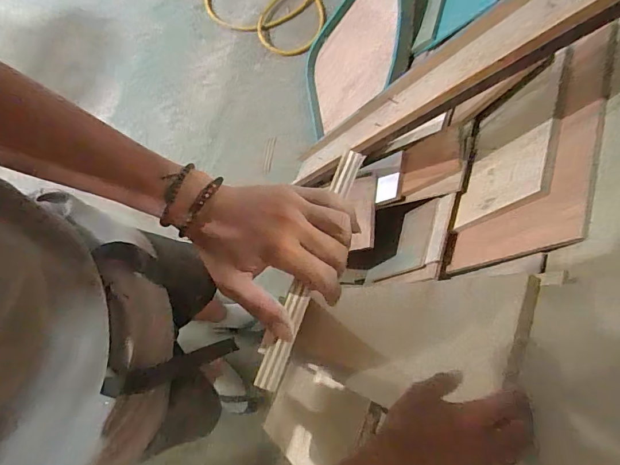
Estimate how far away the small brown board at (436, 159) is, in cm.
105.0
